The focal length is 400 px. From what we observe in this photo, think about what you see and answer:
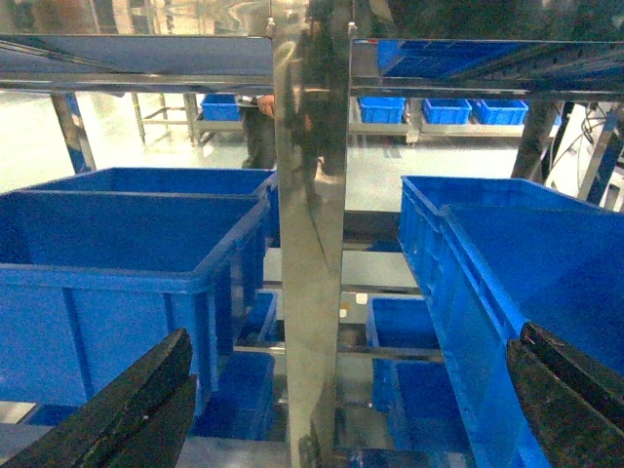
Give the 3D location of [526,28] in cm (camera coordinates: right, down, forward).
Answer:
(9.0, -9.4, 17.2)

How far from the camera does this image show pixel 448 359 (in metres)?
0.498

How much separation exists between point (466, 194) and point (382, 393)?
53.6 cm

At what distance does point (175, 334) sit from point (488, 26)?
0.577 feet

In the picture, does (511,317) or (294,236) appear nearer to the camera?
(294,236)

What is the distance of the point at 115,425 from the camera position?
0.068 m

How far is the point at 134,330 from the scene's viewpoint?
1.266 feet

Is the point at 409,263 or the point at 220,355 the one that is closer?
the point at 220,355

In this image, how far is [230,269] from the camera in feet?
1.555

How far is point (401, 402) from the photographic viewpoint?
2.546 ft

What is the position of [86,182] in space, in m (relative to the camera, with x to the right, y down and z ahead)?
(-0.544, -0.143, 0.916)

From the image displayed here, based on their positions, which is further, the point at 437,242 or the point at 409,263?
the point at 409,263

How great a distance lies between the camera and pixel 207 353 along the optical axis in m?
0.419

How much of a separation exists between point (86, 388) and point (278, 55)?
402 millimetres

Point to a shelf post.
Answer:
[310, 245]

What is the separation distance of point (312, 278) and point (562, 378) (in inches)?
6.57

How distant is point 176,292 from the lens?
35.8 centimetres

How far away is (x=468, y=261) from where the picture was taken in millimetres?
449
